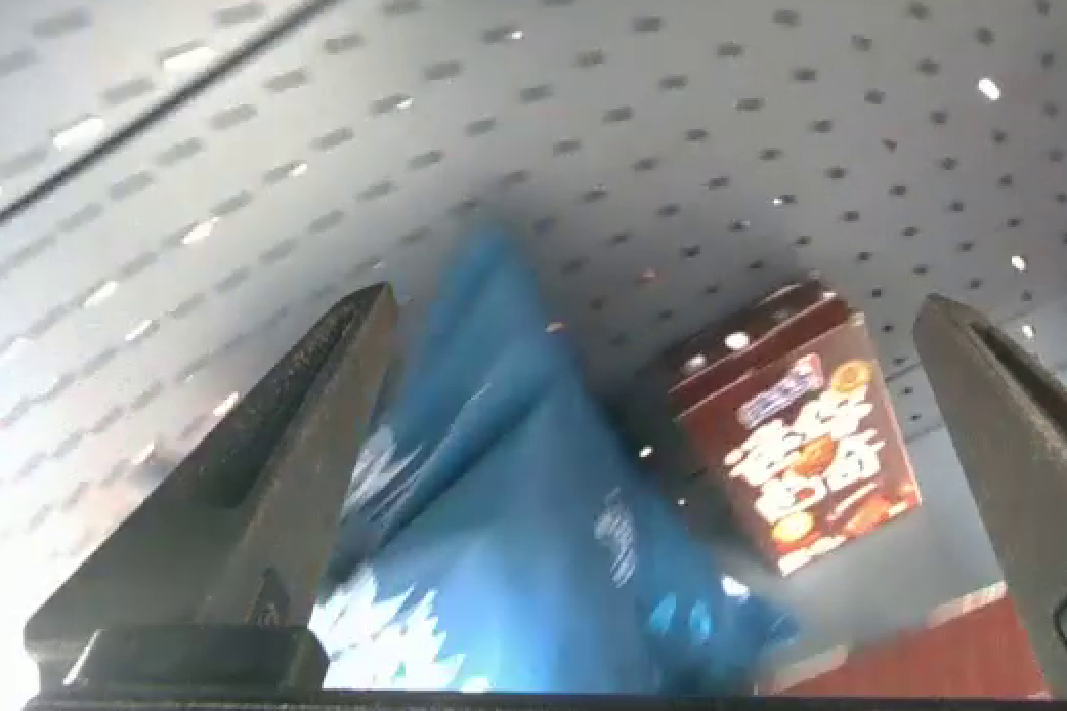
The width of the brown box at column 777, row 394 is 9.3 cm.
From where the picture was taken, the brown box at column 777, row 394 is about 30.9 cm away.
